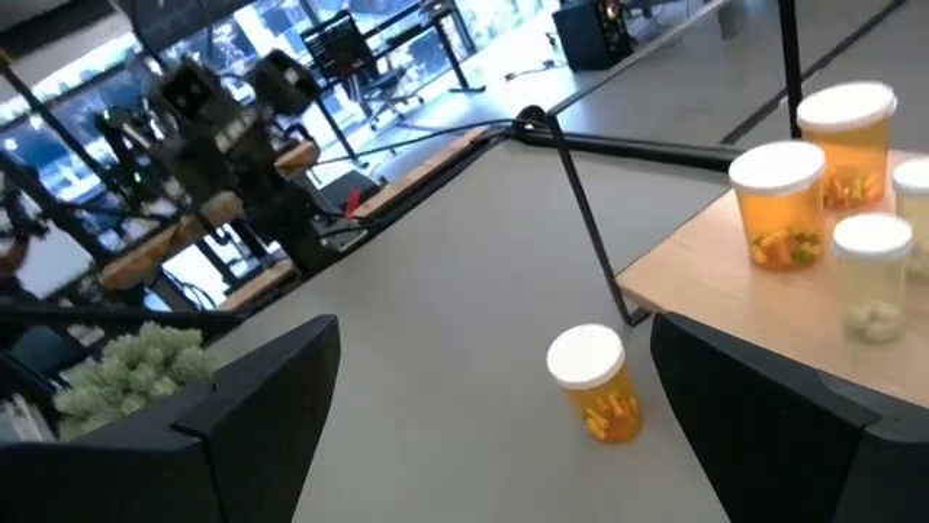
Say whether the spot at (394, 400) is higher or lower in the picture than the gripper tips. In the picture, the spot at (394, 400) appears lower than the gripper tips.
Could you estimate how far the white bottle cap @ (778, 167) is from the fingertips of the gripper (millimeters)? approx 234 mm
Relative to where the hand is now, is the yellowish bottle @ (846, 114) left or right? Looks like right.
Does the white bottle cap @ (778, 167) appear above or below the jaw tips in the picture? In the picture, the white bottle cap @ (778, 167) is above the jaw tips.
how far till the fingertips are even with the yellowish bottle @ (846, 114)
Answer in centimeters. Close to 18.7 cm.
